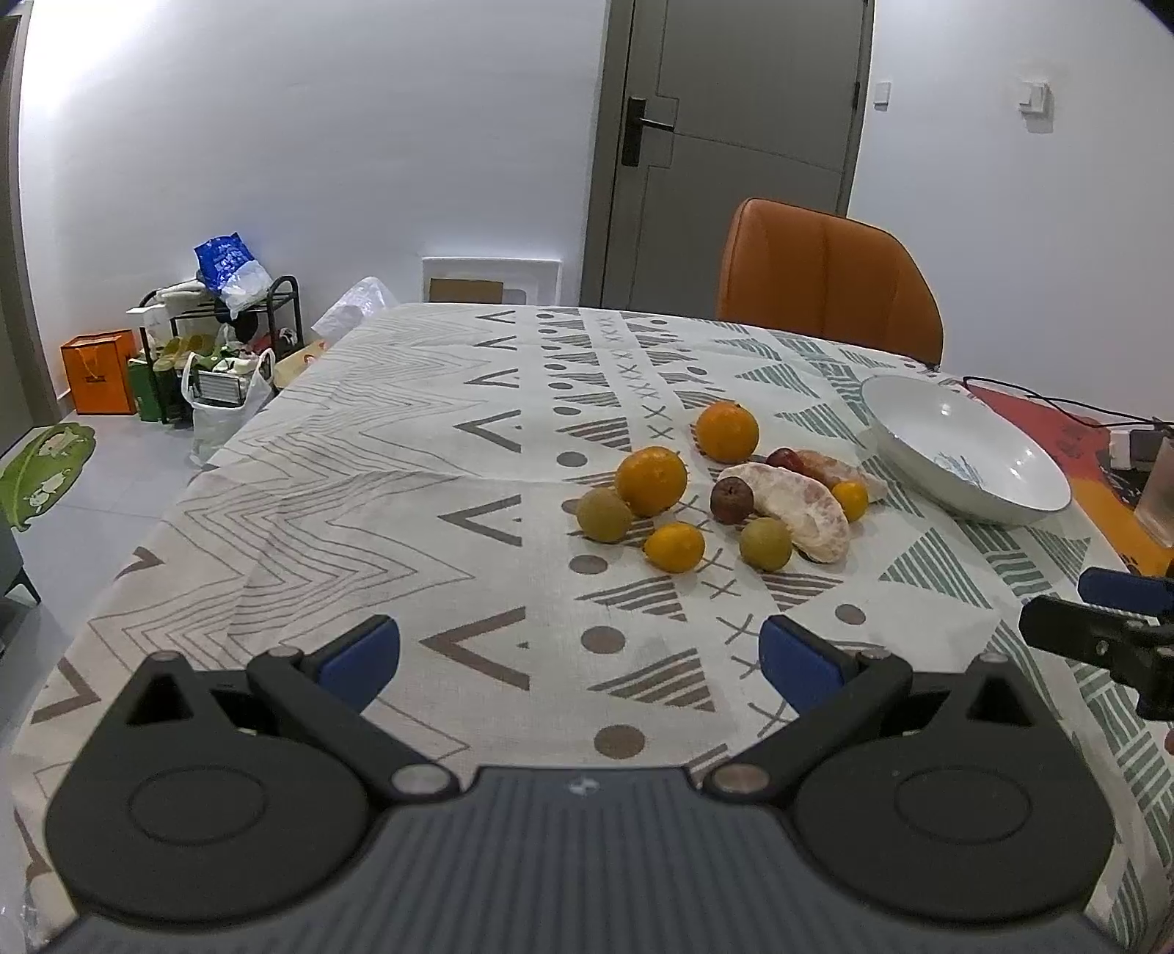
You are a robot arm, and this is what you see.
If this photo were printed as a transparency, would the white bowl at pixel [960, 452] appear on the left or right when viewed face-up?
right
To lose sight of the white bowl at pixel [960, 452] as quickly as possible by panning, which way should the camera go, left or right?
left
